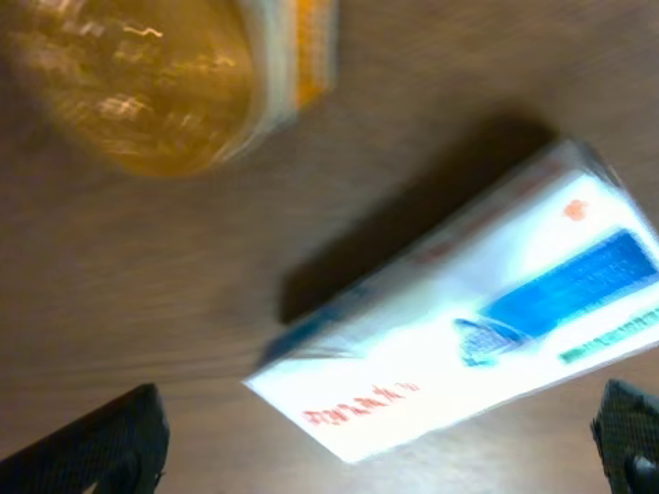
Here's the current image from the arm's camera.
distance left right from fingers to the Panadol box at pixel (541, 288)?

Right 3.6 cm

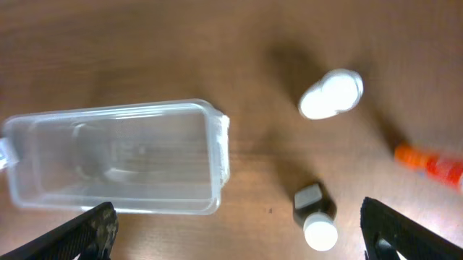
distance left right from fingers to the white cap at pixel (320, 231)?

Right 8.9 cm

